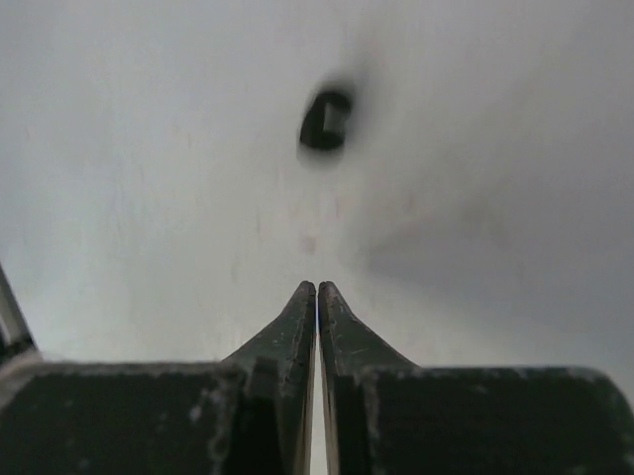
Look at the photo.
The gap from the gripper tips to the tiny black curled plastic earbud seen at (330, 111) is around 0.063 meters.
